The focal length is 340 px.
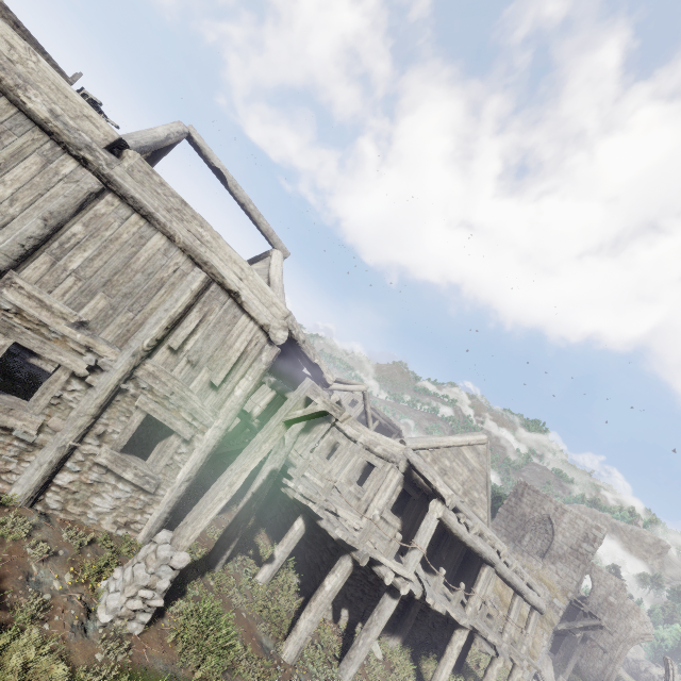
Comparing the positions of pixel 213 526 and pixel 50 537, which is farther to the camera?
pixel 213 526

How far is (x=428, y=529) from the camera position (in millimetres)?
10180

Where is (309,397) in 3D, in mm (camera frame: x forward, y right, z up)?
(6266, -578, -1048)

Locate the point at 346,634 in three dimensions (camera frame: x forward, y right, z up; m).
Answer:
(11.13, 0.19, -9.62)

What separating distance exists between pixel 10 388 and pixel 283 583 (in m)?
9.41

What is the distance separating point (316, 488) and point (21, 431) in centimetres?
843

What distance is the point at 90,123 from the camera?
5.78 metres

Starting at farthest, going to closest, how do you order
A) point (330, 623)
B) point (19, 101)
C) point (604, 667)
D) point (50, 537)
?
point (604, 667), point (330, 623), point (50, 537), point (19, 101)

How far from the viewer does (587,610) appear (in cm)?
2222

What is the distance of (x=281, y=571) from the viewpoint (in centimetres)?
1064

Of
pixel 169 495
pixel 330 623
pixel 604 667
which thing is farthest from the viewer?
pixel 604 667

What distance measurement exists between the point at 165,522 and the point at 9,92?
8.19 meters

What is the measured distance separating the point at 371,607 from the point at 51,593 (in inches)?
419

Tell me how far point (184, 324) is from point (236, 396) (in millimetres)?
2052

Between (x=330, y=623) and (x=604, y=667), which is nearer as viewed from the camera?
(x=330, y=623)

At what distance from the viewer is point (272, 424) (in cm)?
630

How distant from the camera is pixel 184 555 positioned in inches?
225

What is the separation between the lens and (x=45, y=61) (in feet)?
17.5

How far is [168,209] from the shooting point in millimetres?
6645

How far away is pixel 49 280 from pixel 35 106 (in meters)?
2.66

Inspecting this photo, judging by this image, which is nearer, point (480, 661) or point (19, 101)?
point (19, 101)

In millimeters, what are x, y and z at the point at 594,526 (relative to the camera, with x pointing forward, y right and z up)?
(24109, 17969, -13147)

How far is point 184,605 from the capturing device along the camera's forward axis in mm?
6520
